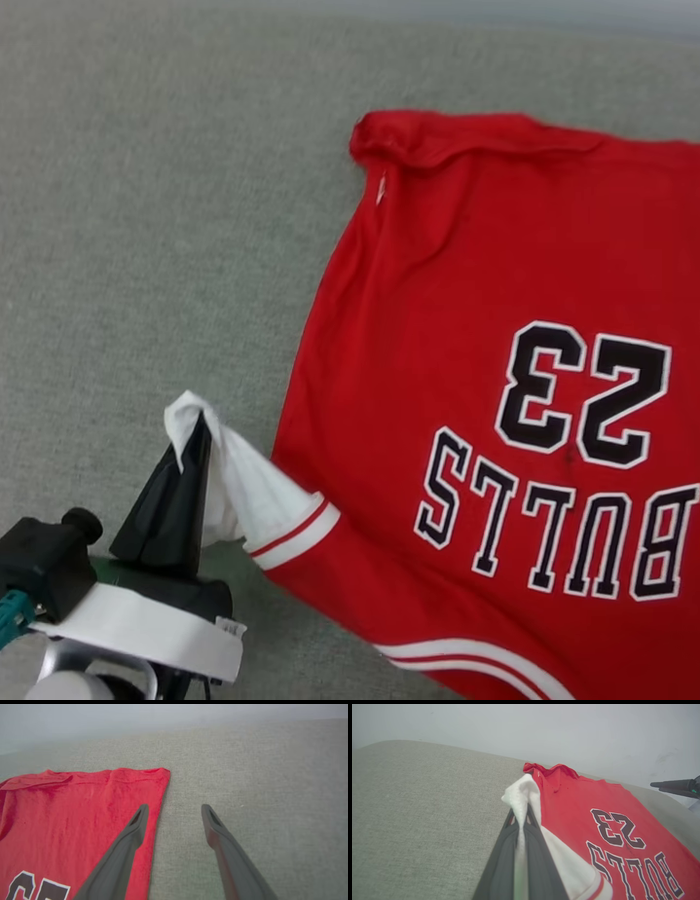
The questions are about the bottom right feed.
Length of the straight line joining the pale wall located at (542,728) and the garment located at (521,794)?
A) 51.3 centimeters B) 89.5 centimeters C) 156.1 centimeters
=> A
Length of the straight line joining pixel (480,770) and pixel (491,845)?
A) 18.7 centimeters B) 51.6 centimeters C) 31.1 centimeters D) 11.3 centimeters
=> A
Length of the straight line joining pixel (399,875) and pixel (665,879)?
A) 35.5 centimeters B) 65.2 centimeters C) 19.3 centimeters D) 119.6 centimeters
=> A
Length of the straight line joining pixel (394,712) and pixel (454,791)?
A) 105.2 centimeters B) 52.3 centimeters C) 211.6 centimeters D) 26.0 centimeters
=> B
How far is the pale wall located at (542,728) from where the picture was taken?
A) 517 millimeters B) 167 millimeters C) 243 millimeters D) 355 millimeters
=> A
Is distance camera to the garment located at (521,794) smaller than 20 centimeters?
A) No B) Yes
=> B
